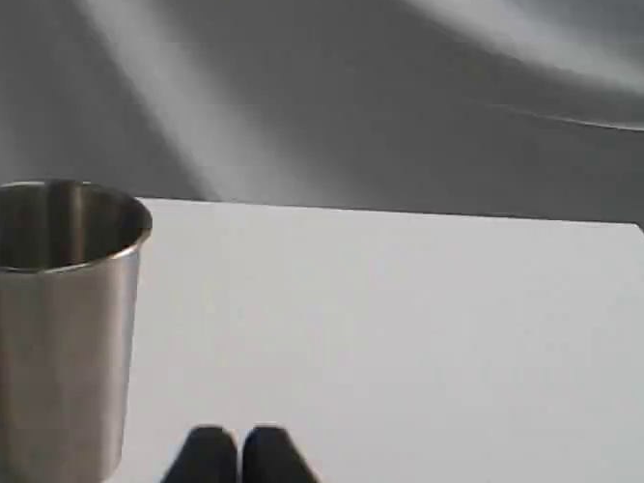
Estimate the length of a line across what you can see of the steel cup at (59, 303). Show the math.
Real size ≈ 13.9 cm
Opposite edges: (27, 182), (106, 478)
Apparent size = √((106 - 27)² + (478 - 182)²) = 306 px
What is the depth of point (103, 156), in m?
0.993
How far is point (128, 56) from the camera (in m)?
0.930
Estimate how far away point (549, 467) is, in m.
0.445
